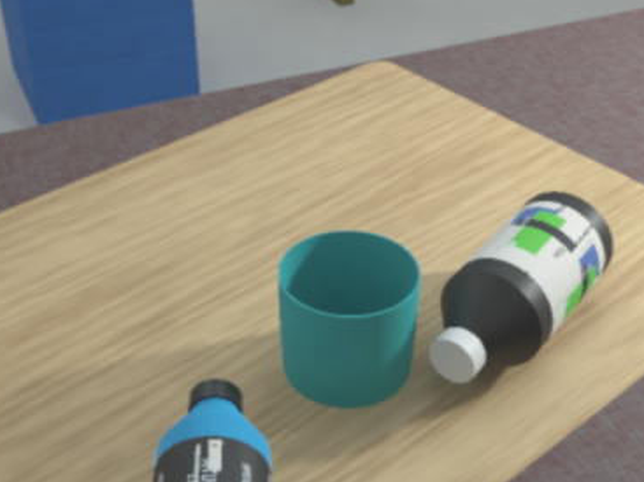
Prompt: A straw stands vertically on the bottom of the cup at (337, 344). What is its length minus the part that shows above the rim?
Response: 6.6 cm

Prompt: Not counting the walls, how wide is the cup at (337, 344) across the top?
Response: 8.0 cm

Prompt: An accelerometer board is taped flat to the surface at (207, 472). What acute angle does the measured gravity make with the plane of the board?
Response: 89 deg

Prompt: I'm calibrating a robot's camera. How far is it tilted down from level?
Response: 36 deg

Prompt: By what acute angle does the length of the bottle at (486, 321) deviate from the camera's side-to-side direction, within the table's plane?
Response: 54 deg

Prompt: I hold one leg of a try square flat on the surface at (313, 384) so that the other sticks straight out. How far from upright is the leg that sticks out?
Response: 87 deg

